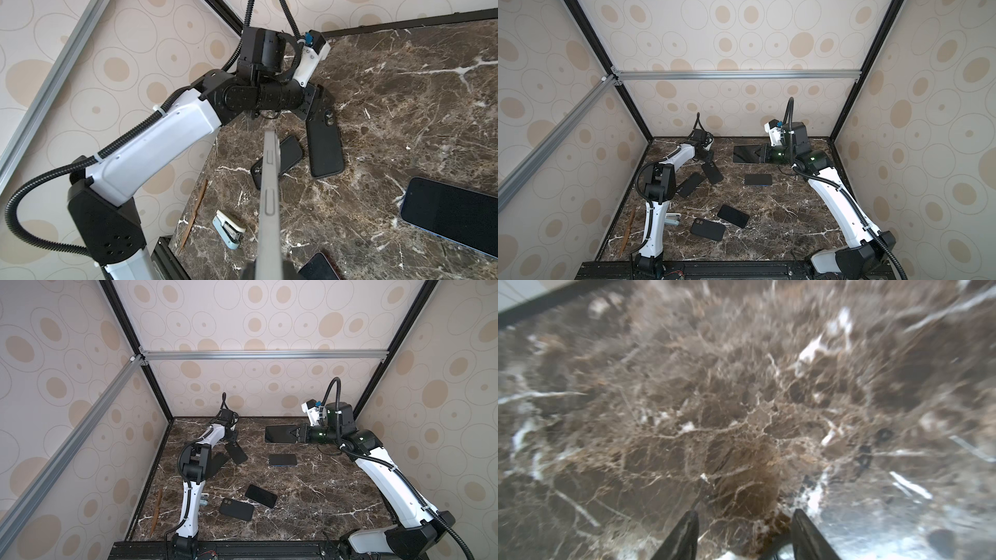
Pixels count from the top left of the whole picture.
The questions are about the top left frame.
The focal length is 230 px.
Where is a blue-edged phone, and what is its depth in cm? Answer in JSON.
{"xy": [472, 221], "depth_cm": 31.0}
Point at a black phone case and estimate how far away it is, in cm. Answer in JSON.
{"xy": [325, 148], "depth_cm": 50.0}
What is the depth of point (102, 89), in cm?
59.6
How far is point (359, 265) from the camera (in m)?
0.383
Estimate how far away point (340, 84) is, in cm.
53.7
